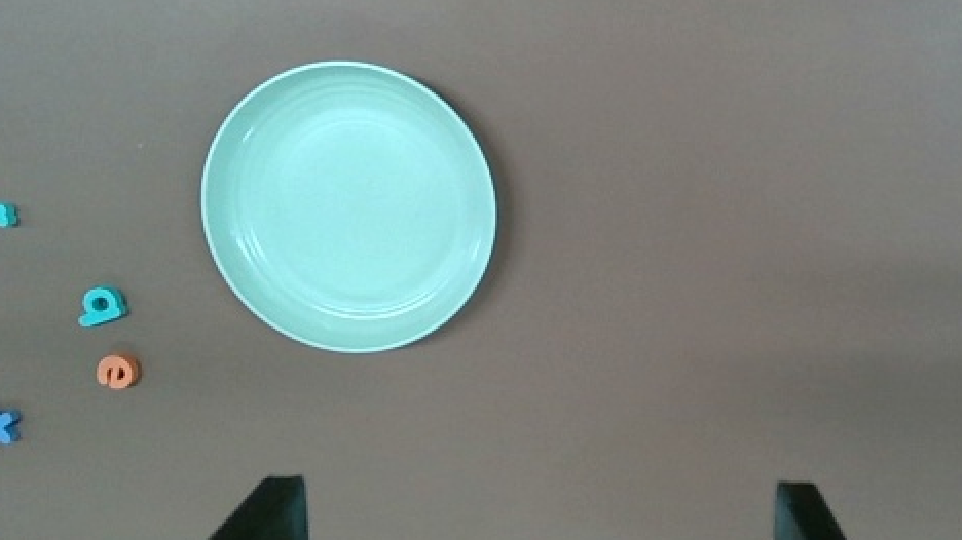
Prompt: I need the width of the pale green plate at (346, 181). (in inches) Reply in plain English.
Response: The real width of the pale green plate at (346, 181) is roughly 7.8 in.

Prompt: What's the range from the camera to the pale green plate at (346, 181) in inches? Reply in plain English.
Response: The range from the camera to the pale green plate at (346, 181) is 21.6 in.

